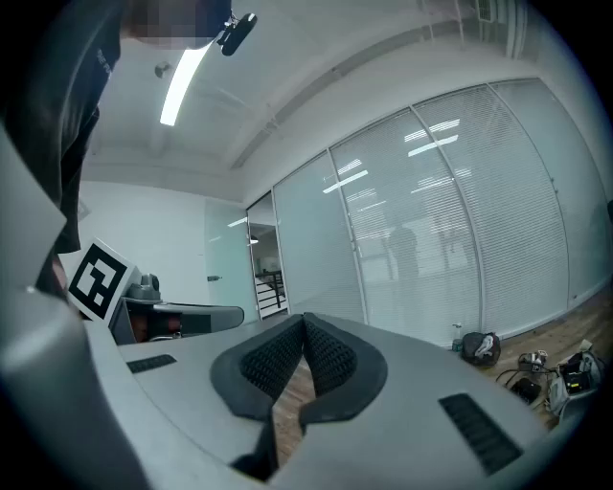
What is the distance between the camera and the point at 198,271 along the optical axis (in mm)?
1996

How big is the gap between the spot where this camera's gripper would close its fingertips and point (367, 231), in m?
1.487

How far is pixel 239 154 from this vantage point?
9.061 feet

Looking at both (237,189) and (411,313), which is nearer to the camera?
(411,313)

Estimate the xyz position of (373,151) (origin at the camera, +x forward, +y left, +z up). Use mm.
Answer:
(1382, -767, 1031)

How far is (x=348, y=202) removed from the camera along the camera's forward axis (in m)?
1.574

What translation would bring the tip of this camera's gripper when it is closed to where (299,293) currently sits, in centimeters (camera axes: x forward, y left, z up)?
(186.4, 7.2, -65.6)

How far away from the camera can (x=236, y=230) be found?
9.088 ft

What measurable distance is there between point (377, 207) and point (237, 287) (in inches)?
101.52

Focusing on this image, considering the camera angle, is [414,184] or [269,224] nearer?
[414,184]

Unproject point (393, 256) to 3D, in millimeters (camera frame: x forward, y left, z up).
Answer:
(1258, -846, -124)

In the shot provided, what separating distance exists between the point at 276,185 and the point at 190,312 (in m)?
2.553

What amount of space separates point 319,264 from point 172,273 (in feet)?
7.008

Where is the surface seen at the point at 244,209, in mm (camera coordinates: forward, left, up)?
(3057, 1348, 762)

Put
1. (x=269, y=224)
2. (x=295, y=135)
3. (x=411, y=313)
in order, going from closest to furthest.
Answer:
1. (x=411, y=313)
2. (x=295, y=135)
3. (x=269, y=224)

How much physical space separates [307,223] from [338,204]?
49.2 centimetres

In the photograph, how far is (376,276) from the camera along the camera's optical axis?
1.343 m

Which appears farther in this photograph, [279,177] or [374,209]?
[279,177]

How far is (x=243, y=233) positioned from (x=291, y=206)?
4.468ft

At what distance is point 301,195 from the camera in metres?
2.027

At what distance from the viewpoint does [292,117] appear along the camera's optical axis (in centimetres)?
223.0

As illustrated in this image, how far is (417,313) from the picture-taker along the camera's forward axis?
1065 millimetres

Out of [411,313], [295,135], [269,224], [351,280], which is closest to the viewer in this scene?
[411,313]

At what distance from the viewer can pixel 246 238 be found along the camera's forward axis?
2920mm

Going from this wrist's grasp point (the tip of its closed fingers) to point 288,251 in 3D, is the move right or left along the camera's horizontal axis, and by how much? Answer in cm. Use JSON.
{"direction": "left", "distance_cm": 23.3}

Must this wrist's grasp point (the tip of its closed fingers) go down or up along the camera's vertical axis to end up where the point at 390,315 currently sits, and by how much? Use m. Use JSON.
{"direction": "down", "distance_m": 0.663}

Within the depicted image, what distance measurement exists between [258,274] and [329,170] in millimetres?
2345
